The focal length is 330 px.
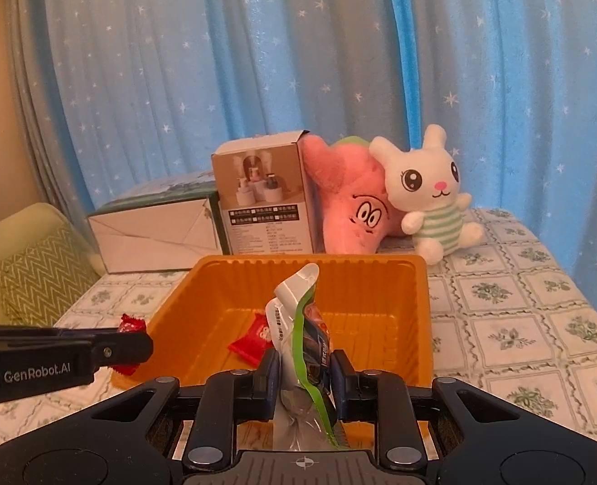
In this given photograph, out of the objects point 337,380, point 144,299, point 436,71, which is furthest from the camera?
point 436,71

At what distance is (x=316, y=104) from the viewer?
71.0 centimetres

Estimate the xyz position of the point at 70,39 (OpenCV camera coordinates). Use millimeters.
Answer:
(-827, -772, 861)

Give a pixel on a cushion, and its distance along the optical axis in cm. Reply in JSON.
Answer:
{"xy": [33, 270], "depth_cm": 93.6}

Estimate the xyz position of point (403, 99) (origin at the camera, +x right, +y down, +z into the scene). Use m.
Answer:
(0.197, -0.275, 0.584)

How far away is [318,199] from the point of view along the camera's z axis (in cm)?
52.0

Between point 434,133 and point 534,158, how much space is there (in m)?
0.313

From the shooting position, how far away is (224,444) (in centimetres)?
5.7

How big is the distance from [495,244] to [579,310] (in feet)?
0.638

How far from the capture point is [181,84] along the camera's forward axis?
791mm

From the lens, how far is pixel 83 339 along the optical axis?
0.130 meters

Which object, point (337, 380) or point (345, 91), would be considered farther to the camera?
point (345, 91)

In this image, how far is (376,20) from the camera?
1.674ft

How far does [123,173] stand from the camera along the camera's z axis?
1.081 meters

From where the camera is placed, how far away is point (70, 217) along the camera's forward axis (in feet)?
4.121

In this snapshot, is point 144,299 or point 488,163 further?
point 488,163

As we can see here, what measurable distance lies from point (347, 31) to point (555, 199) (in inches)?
21.76

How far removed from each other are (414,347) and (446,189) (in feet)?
0.845

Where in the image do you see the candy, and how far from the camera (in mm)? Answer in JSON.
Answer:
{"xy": [129, 324], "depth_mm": 185}
